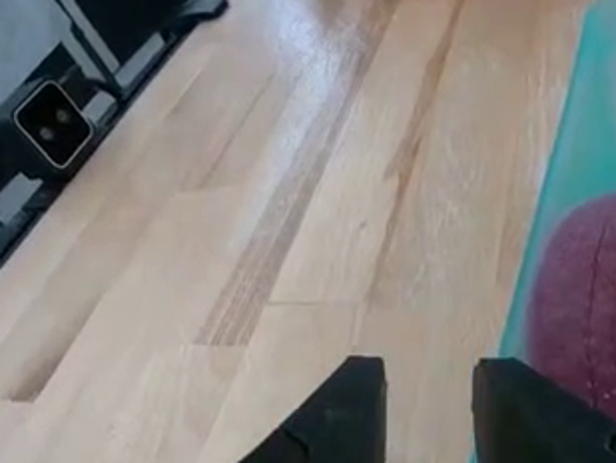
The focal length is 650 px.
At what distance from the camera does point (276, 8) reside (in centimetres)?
49.7

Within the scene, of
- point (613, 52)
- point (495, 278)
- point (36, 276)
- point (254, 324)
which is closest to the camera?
point (613, 52)

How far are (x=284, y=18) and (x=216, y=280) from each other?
0.845 feet

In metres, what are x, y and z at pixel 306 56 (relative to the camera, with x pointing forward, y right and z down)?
(0.419, 0.000, -0.111)

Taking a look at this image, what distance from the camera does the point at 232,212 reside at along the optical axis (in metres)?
0.322

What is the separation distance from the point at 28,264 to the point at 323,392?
312 mm

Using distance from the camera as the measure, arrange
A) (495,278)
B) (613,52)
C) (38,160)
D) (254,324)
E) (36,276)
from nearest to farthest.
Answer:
(613,52), (495,278), (254,324), (36,276), (38,160)

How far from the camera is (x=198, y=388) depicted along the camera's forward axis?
0.800 ft

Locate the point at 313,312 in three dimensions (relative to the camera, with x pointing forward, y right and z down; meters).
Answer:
(0.250, 0.003, 0.031)

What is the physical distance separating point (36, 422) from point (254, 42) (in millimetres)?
298

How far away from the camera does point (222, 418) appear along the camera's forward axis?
9.00 inches

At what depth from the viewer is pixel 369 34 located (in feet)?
1.332

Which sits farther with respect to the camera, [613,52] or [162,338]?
[162,338]

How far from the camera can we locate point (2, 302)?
1.122 feet

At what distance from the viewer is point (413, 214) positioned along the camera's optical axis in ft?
0.880

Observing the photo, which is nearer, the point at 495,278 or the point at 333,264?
the point at 495,278

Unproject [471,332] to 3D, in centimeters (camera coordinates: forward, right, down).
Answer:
(21.3, 5.6, 3.4)

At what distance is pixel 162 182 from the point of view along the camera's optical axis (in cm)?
36.9

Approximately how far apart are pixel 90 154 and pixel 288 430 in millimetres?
389

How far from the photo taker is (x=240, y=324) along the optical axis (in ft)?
0.854

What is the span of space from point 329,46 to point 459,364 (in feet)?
0.871

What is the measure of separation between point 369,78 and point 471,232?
15.0cm

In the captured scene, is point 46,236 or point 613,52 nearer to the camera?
point 613,52
